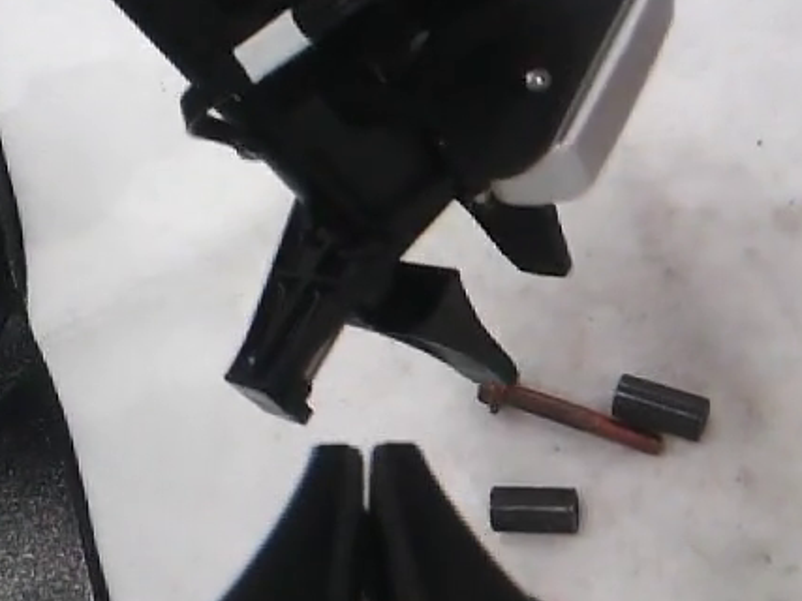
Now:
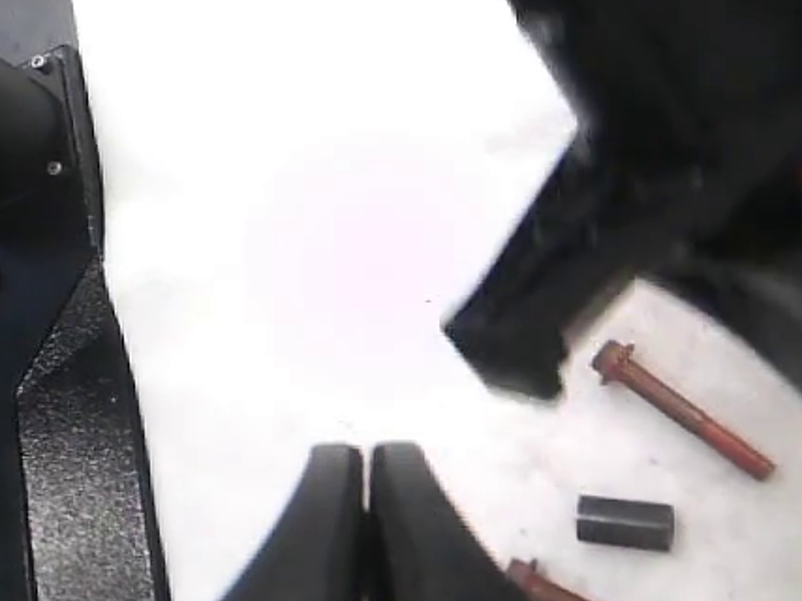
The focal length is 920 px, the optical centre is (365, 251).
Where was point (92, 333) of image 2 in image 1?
[21, 376]
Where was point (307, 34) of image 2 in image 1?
hidden
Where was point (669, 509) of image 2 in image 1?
[573, 492]
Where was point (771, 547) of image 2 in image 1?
[668, 519]
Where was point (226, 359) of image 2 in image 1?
[154, 390]
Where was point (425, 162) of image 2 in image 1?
hidden
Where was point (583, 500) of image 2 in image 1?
[495, 491]
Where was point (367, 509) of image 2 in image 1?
on the gripper
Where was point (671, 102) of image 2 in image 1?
moved
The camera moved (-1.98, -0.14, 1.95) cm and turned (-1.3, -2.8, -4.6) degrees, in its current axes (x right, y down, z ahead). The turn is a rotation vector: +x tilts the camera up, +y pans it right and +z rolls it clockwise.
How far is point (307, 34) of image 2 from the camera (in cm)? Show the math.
Match in image 1: hidden, so can't triangulate
Depth ≈ 47.2 cm
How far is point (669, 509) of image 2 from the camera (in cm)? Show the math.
Match in image 1: (573, 492)
Lens distortion: small
Without the rotation = (573, 492) rotated by (1.3, 2.8, 4.6) degrees = (600, 490)
Disparity in x = 600 - 669 = -69 px
Pixels from centre = 600 - 365 = 235 px
Depth = (focal length × move right - pixels from centre × move ahead) / disparity = (920 × (-1.98) - 235 × 1.95) / (-69) = (-1821.6 - 458.25) / (-69) = -2279.85 / (-69) = 33.0 cm
